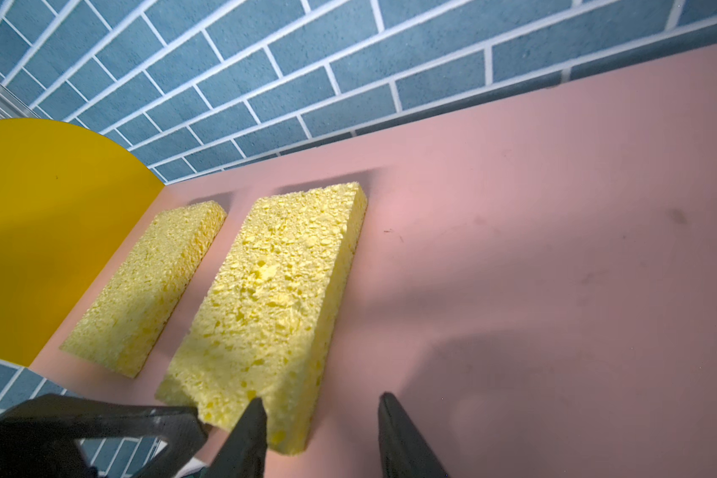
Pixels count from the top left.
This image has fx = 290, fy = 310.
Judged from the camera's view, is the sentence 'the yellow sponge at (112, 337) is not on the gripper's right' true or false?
true
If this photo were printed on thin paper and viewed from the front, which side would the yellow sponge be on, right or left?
left
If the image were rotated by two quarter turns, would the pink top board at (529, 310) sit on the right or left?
left
